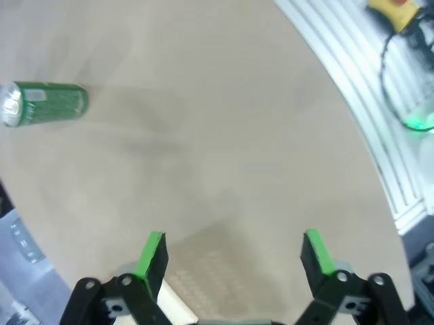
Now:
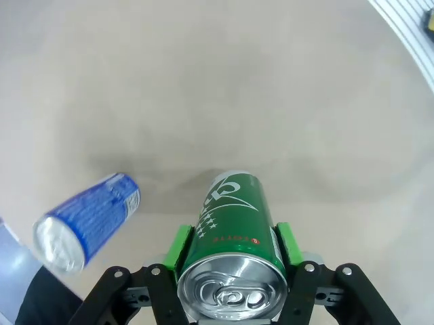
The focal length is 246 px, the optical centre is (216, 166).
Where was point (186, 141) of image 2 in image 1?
[69, 65]
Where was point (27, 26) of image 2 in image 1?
out of view
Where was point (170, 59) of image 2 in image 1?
[75, 13]
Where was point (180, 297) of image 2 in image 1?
out of view
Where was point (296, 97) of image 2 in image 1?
[138, 37]
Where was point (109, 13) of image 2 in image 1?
out of view
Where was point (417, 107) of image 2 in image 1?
[270, 52]
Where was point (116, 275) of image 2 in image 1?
on the gripper
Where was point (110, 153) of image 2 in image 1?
[34, 72]
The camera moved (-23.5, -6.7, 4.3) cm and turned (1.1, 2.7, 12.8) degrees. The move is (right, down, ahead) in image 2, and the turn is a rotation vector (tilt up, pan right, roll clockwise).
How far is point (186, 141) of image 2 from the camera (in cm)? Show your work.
Same point in image 1: (69, 65)
Lens distortion: too large to triangulate
Depth by eye ≈ 25.5 cm
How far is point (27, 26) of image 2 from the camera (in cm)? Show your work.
Same point in image 1: out of view, so can't triangulate
Depth by eye ≈ 22.7 cm
